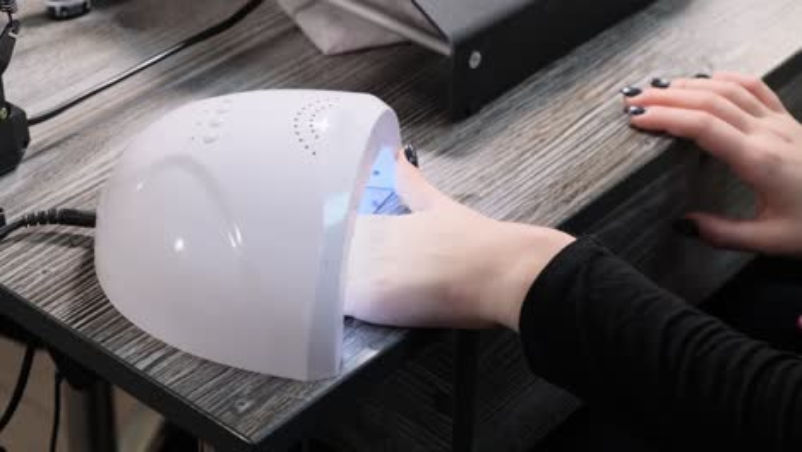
Operator: Depth estimate for the nail lamp dome, please.
Robot: 102 cm.
Operator: Tell which is farther away: the point at (691, 31) or the point at (384, 182).
Robot: The point at (691, 31).
Operator: How far back from the lens is the point at (518, 112)?
Robot: 125 cm.
Operator: From where this photo was taken, how far away is the point at (422, 233)?
Robot: 110 cm.
Operator: Distance, the point at (384, 182) to the nail lamp dome near (245, 225)?
Robot: 14 cm.
Operator: Tell me the distance between the point at (518, 112) and the point at (422, 233).
Robot: 19 cm.
